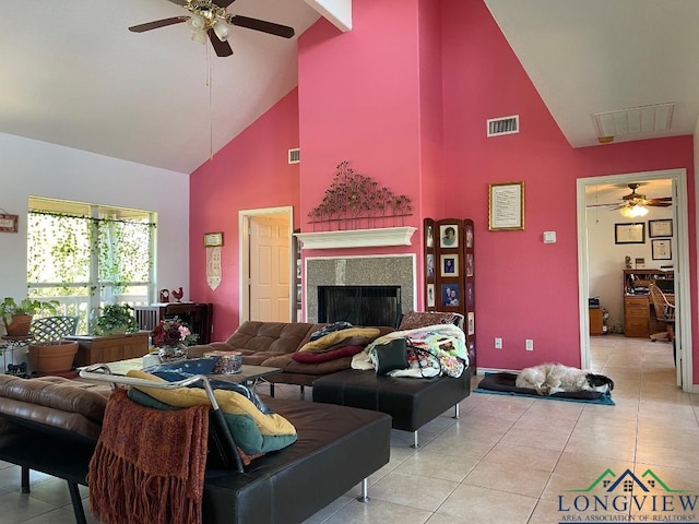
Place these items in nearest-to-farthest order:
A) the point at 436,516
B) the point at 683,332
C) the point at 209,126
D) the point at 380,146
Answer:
the point at 436,516, the point at 683,332, the point at 380,146, the point at 209,126

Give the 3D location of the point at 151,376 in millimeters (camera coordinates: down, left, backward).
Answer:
(455, 790, -2055)

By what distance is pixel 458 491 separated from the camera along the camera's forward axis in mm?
2686

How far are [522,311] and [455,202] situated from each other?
1.45 metres

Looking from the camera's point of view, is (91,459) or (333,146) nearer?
(91,459)

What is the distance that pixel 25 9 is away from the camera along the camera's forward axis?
15.1ft

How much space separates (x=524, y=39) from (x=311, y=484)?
2.67 m

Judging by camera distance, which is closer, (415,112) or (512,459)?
(512,459)

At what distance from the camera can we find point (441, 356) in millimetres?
3689

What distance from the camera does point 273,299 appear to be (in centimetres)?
804

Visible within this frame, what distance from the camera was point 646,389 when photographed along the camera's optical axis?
16.2ft

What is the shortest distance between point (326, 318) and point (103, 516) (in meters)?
4.24

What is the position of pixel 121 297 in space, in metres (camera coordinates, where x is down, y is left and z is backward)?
(0.50, 3.20, -7.25)

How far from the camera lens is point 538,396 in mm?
4719

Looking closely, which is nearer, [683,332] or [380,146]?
[683,332]

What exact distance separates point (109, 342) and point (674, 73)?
546 centimetres

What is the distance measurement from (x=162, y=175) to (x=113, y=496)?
6410mm

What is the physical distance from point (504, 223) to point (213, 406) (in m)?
4.65

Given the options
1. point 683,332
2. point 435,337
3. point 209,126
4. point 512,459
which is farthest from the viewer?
point 209,126

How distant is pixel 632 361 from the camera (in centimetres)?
641

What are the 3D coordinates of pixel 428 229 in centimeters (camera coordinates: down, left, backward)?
(-35, -86, -558)

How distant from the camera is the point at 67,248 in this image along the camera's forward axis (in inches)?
257

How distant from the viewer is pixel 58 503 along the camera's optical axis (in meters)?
2.58
